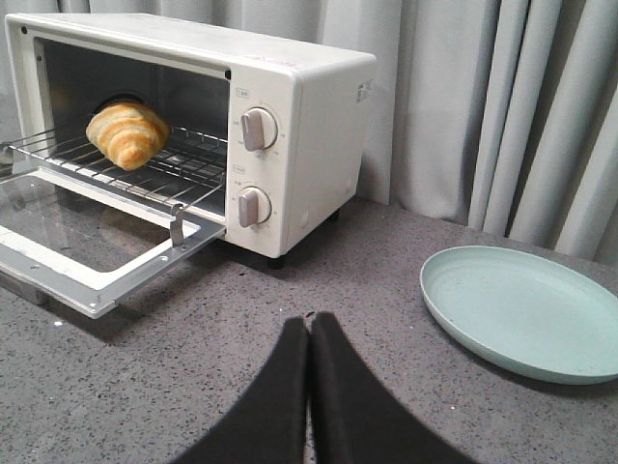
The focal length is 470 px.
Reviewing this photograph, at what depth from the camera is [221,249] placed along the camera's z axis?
52.2 cm

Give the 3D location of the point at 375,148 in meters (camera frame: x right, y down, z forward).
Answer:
(0.089, -0.105, 0.675)

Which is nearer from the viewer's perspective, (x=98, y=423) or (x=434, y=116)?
(x=98, y=423)

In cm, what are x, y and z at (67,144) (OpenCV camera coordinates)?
(-30.3, -9.5, 58.7)

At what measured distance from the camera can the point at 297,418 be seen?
0.07 metres

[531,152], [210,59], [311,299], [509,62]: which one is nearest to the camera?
[210,59]

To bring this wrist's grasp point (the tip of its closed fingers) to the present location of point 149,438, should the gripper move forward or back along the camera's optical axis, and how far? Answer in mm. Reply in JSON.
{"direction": "forward", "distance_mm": 188}

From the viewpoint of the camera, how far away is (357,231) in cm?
60.2

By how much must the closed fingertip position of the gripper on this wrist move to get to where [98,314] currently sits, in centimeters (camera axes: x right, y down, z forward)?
(-16.1, 3.7, 23.8)

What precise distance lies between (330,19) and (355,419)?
0.65 meters

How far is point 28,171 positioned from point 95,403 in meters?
0.35

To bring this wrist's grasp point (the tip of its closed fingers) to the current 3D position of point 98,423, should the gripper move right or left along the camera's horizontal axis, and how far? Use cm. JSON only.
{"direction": "left", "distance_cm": 14.0}

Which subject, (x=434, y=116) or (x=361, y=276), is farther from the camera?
(x=434, y=116)

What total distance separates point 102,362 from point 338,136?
30.9 cm

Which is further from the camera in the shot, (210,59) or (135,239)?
(135,239)

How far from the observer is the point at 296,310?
0.44m

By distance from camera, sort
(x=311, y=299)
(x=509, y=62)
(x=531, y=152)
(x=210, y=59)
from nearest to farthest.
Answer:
(x=210, y=59) → (x=311, y=299) → (x=509, y=62) → (x=531, y=152)

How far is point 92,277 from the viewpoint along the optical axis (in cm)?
38.7

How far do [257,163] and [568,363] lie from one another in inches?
12.62

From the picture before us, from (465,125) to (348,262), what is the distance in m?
0.25

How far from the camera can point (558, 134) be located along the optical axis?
578 mm

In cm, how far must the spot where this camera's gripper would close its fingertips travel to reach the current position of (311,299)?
34.6

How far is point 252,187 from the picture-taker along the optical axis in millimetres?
444

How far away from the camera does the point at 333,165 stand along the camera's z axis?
51.8 cm

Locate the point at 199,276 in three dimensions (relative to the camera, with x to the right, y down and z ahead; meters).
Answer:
(-0.113, 0.055, 0.471)

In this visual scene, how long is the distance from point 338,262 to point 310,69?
214 mm

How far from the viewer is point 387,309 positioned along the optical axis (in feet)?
1.50
